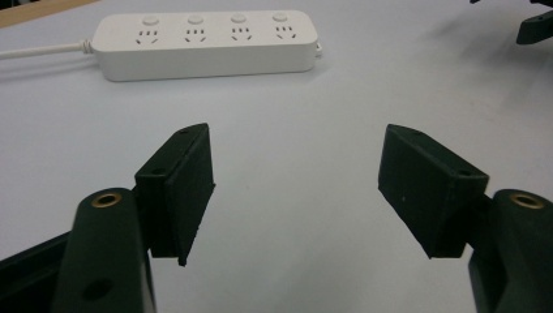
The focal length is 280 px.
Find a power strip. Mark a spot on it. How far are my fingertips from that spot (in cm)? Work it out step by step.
Where the fingertips would meet: at (301, 161), depth ~ 11.2 cm
Power strip: at (162, 46), depth ~ 24.4 cm
Forward = object depth - fingertip depth = 24.4 - 11.2 = 13.2 cm
Right of the fingertips ~ -10.9 cm
Down from the fingertips ~ -9.8 cm
Straight-line distance = sqrt(forward**2 + right**2 + down**2) = sqrt(13.2**2 + (-10.9)**2 + (-9.8)**2) = 19.7 cm
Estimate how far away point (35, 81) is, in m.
0.257
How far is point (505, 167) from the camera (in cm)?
21.9
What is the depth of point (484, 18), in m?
0.385
